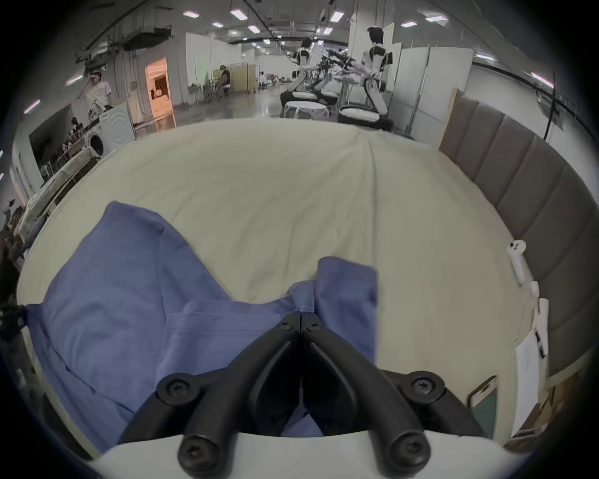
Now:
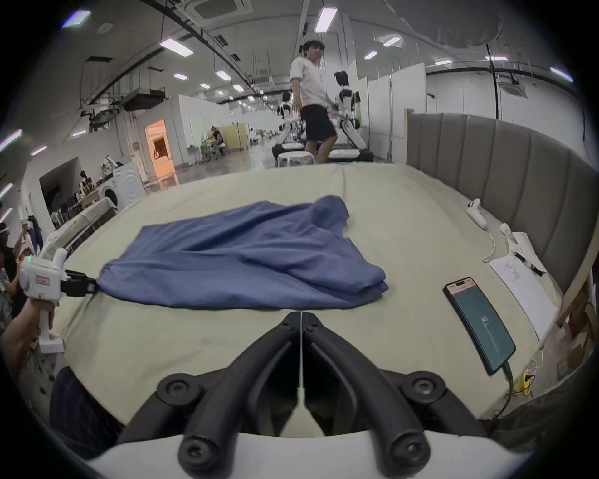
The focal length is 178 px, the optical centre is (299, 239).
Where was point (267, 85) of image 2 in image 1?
[287, 30]
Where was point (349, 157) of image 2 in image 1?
[366, 119]
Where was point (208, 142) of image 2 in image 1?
[213, 82]
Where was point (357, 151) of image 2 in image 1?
[377, 115]
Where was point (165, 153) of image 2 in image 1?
[165, 92]
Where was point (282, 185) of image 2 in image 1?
[282, 147]
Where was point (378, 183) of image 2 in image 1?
[415, 174]
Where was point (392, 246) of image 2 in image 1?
[436, 320]
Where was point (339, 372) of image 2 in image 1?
on the gripper
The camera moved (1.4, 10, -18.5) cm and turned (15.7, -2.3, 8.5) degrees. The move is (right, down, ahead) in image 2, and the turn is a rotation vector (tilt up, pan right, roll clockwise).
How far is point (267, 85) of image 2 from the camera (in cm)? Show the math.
Match in image 1: (287, 30)
Lens distortion: too large to triangulate
Depth by eye ≈ 580.2 cm
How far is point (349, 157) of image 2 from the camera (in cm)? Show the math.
Match in image 1: (366, 119)
Lens distortion: too large to triangulate
Depth by eye ≈ 222.0 cm
